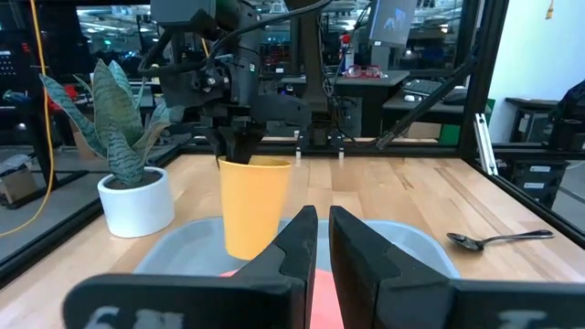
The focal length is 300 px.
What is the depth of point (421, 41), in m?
3.481
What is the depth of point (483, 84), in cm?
67.8
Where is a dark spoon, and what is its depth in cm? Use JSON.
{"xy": [470, 243], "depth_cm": 39.6}
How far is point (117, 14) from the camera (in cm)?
331.2
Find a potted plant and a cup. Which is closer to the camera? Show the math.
Potted plant: pixel (134, 188), depth ≈ 43.6 cm
Cup: pixel (254, 182), depth ≈ 30.2 cm
Depths: 30.2 < 43.6
Closer to the camera: cup
